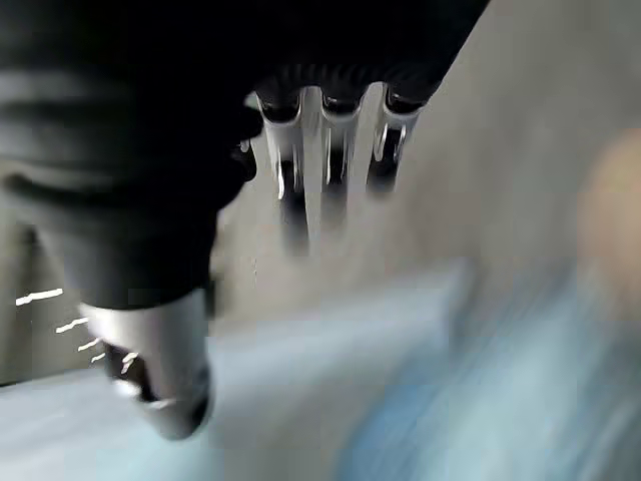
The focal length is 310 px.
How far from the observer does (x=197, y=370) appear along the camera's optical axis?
0.311ft

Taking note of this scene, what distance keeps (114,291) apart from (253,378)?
0.477 feet

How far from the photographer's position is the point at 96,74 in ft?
0.138

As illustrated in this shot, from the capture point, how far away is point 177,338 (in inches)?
3.01

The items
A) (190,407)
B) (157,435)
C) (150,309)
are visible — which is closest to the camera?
(150,309)

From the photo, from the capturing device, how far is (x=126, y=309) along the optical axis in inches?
2.60

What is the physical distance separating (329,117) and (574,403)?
225mm

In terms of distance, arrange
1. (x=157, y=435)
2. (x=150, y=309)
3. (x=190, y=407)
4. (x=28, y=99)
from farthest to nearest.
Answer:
(x=157, y=435)
(x=190, y=407)
(x=150, y=309)
(x=28, y=99)

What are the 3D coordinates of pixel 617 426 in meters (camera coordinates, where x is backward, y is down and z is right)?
(-0.194, 0.107, 0.195)

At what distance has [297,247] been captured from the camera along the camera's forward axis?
21.6 centimetres

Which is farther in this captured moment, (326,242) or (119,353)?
(326,242)

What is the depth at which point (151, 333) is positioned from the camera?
0.071m

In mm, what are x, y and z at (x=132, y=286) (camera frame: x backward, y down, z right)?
(-63, 6, -34)

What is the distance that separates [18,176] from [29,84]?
0.018m

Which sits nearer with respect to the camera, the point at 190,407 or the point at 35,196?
the point at 35,196

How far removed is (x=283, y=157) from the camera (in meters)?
0.154

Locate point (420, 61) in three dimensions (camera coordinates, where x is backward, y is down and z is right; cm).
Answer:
(-7.4, -4.5, 2.7)

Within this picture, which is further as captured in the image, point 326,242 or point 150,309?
point 326,242

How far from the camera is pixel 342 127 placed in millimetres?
139

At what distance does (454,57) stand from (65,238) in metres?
0.095

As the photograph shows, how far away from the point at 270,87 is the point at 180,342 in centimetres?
6.7

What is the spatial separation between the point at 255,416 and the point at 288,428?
2.0 cm

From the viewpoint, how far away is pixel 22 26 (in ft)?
0.127
